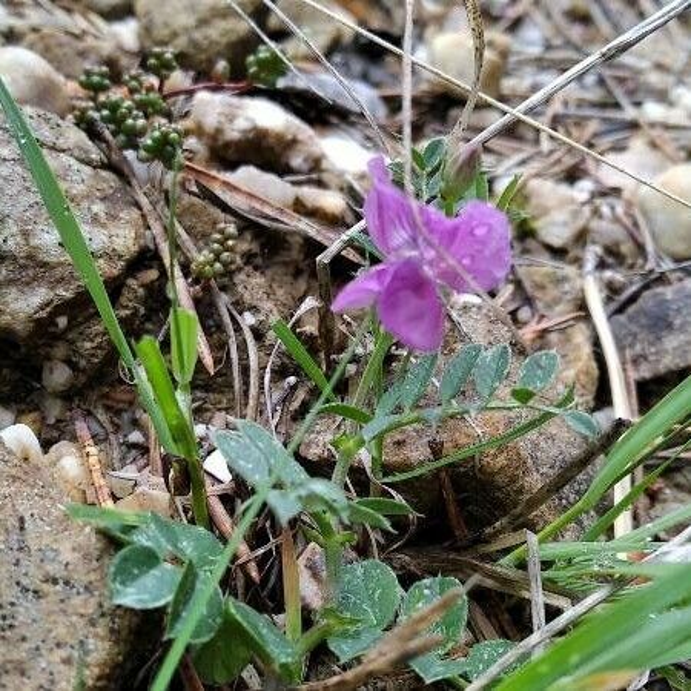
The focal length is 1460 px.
Check which of the purple flower @ (424, 260) and the rock @ (487, 469) is farther from the camera.

rock

Is the rock @ (487, 469)'s width under 3.3 inches?

Yep

To grasp the purple flower @ (424, 260), what opening width is needed in inches? A rough figure will do.

1

how long the small stone fragment @ (254, 132) in real life
[inches] A rough figure will do.

1

